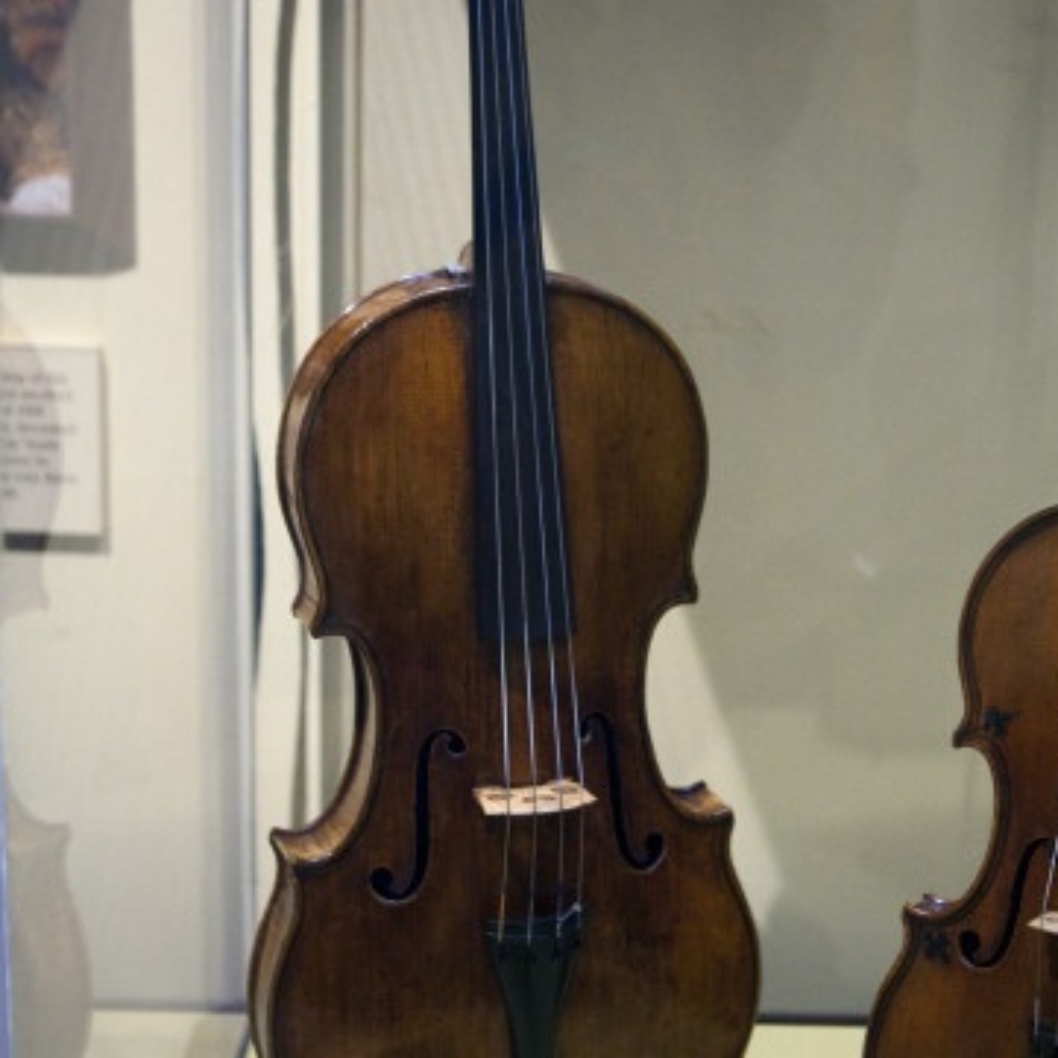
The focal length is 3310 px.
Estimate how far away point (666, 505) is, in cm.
154.7
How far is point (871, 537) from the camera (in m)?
1.824
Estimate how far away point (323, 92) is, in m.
1.723
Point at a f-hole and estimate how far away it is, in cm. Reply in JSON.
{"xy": [420, 822], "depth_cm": 152.7}
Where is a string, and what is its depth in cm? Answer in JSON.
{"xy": [526, 444], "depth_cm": 149.8}
